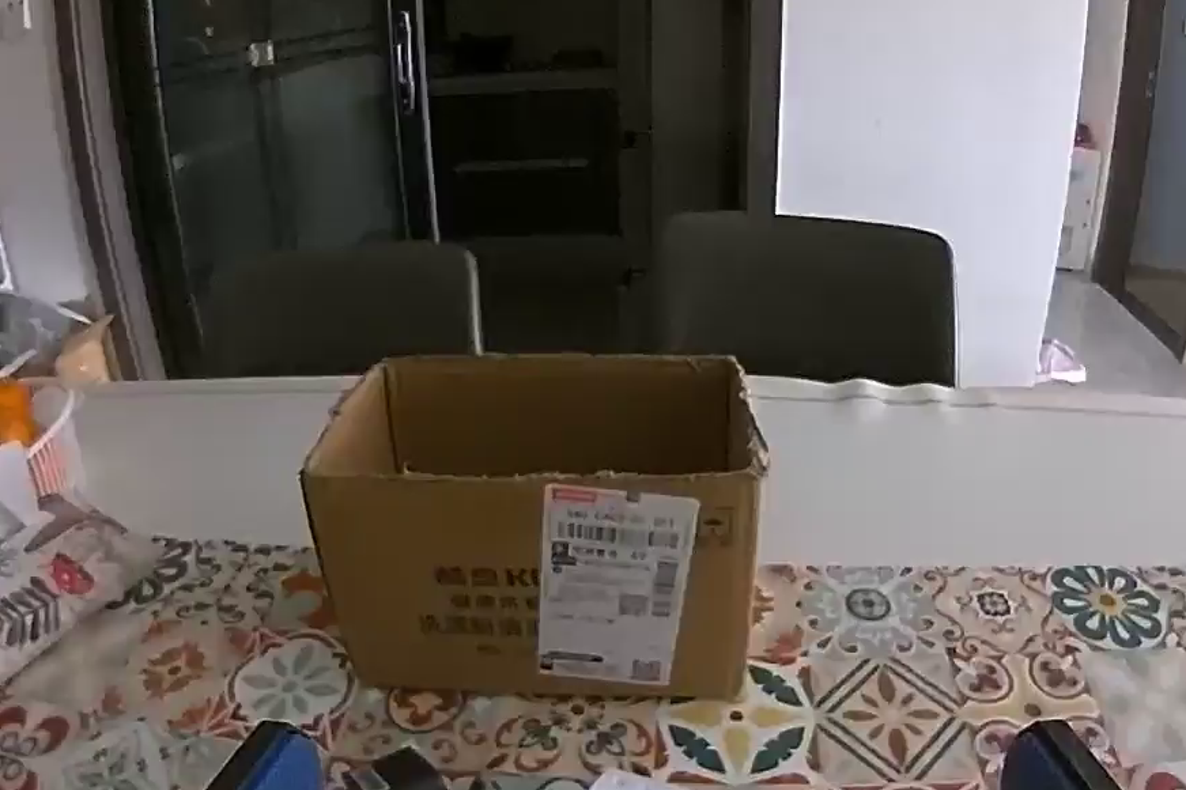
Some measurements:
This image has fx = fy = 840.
Input: To push the black charger off the farther of the photo's left and right edges, which side of it do I poke, right or left?
Output: Left
Input: Swinging the camera to the left, is the black charger lost from view earlier or later than the middle of the current shot?
Output: Later
